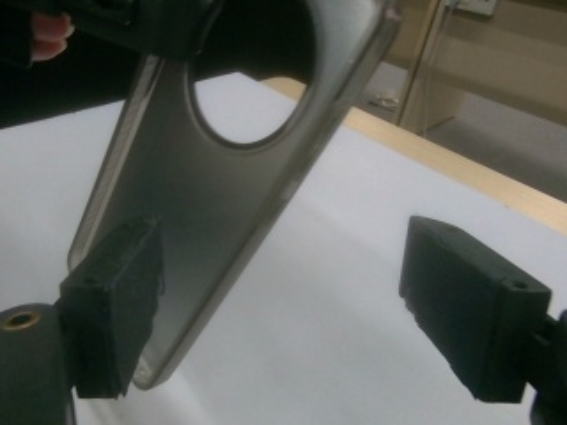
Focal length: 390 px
Question: depth from camera for the spot at column 500, row 80
Answer: 1478 millimeters

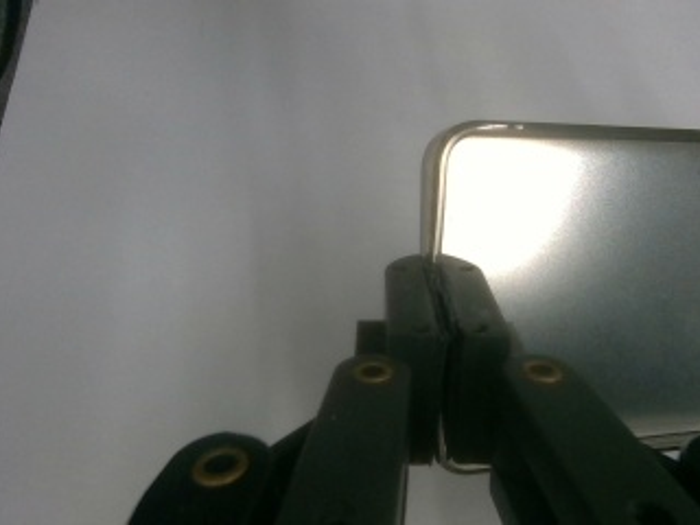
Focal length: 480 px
Question: depth from camera for the spot at column 405, row 182
Answer: 211 millimeters

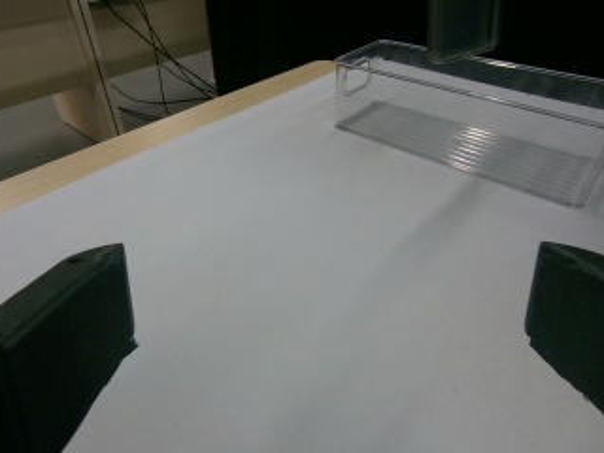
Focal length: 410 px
Question: depth from camera for the spot at column 363, row 342
Answer: 242 millimeters

